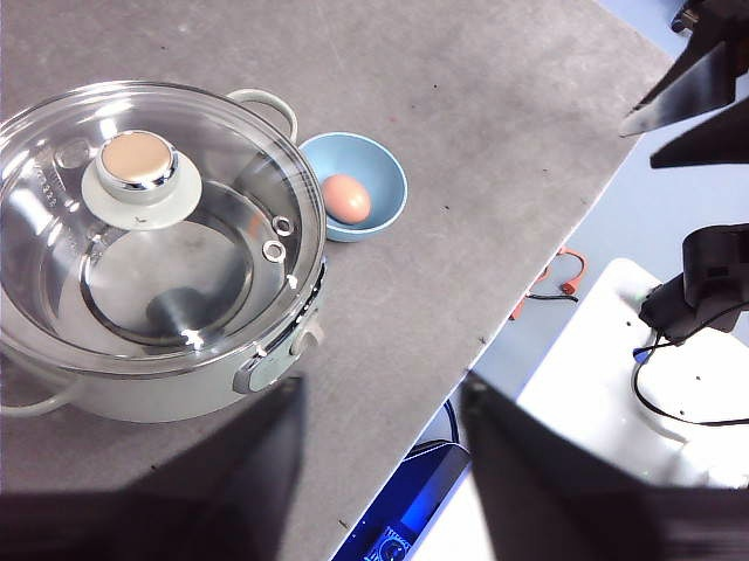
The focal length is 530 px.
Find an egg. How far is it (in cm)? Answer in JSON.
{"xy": [345, 198], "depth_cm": 52.5}
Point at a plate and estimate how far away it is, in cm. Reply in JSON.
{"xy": [391, 174], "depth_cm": 54.7}
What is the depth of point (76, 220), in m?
0.422
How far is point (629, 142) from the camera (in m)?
0.713
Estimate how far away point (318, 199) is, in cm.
40.9
